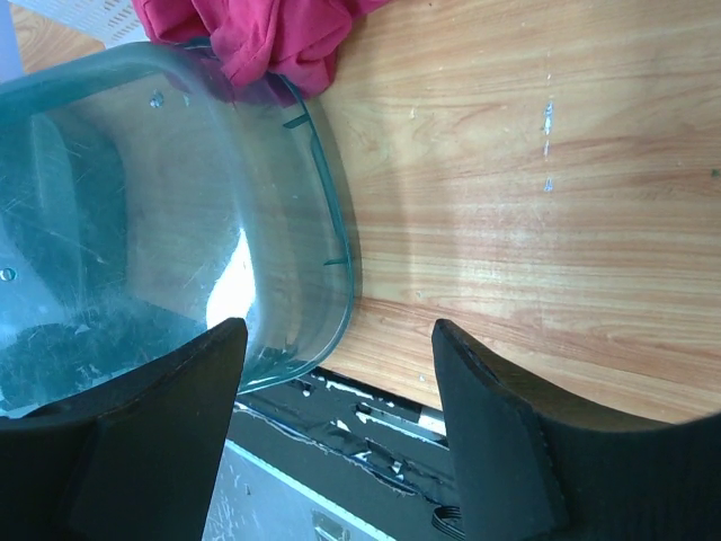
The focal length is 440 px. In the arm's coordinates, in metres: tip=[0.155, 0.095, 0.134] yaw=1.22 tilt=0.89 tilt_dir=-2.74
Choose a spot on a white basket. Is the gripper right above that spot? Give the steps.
White basket: at (110, 21)
Where the gripper would land: (492, 258)
Gap right in the picture ≈ -0.372 m
Gap up in the picture ≈ 0.172 m
Picture right, in the arm's axes = (cos(yaw), sin(yaw)) = (cos(1.22), sin(1.22)) = (0.344, 0.939)
Picture up, in the arm's axes = (-sin(yaw), cos(yaw)) = (-0.939, 0.344)
Move = gap right × picture right + gap up × picture up = -0.372 × (0.344, 0.939) + 0.172 × (-0.939, 0.344) = (-0.289, -0.290) m
New position = tip + move = (0.155, 0.095) + (-0.289, -0.290) = (-0.134, -0.195) m
Length of the move = √((-0.289)² + (-0.290)²) = 0.409 m
Lined up (within 0.02 m)? 0.409 ≥ 0.02, so no
